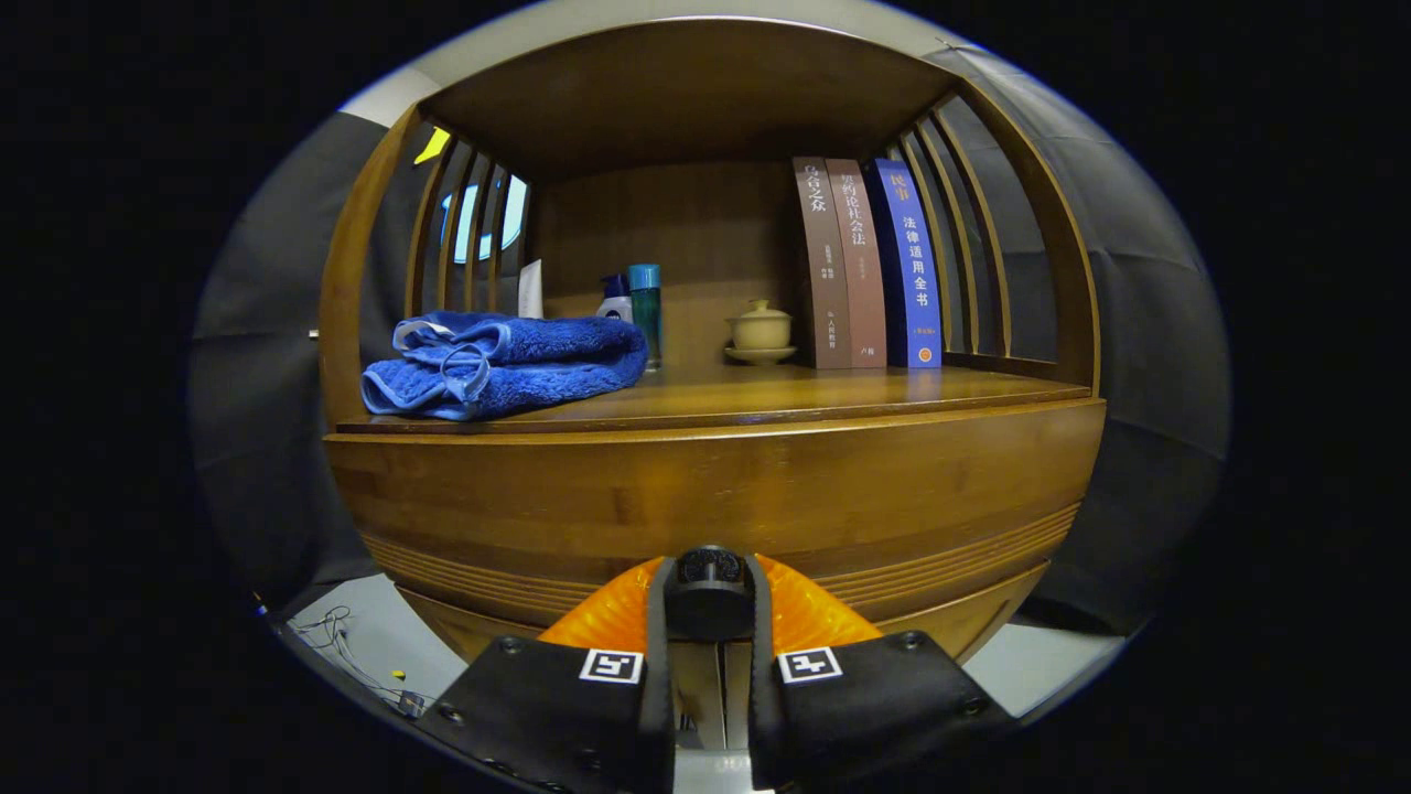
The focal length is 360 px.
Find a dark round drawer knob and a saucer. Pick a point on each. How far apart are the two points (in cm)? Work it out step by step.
Dark round drawer knob: at (710, 596), depth ≈ 10.4 cm
Saucer: at (761, 356), depth ≈ 39.4 cm
Gap in the image plane ≈ 14.9 cm
Depth gap = 39.4 - 10.4 = 29.0 cm
Distance = sqrt(gap in the image plane^2 + depth gap^2) = sqrt(14.9^2 + 29.0^2) = 32.6 cm
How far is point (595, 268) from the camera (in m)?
0.452
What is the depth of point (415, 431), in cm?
14.4
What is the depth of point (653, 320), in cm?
40.5
